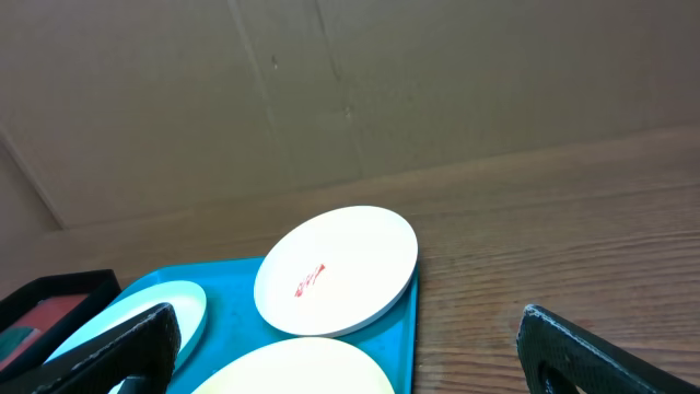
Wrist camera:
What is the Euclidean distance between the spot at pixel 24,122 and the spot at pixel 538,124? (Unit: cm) 103.9 cm
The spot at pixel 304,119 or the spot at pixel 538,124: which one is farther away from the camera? The spot at pixel 304,119
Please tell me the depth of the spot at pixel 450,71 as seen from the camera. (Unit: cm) 53.4 cm
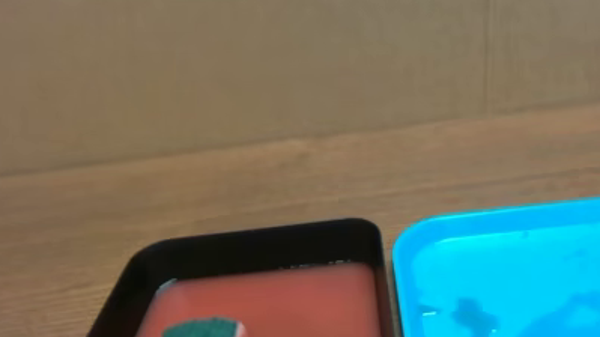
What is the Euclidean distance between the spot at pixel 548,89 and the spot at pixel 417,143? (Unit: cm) 18.6 cm
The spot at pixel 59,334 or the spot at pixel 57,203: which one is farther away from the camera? The spot at pixel 57,203
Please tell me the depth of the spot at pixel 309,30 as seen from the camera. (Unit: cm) 58.4 cm
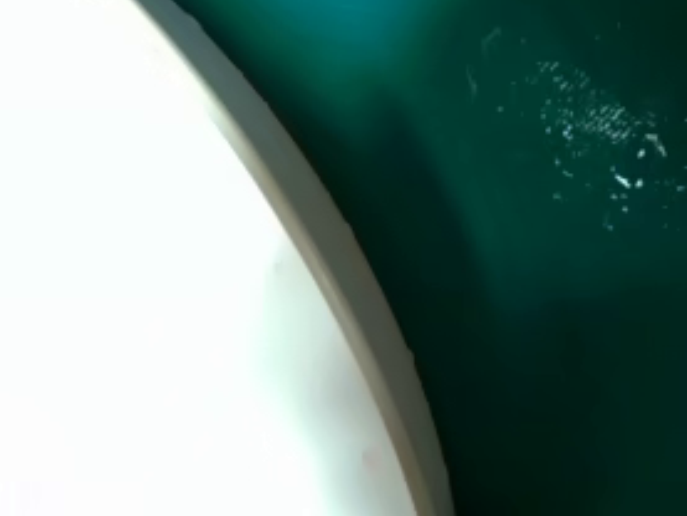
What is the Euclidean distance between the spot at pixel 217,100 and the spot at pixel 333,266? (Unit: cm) 2.2 cm
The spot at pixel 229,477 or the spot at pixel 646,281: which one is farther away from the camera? The spot at pixel 229,477
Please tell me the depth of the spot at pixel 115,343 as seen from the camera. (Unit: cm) 11.4 cm
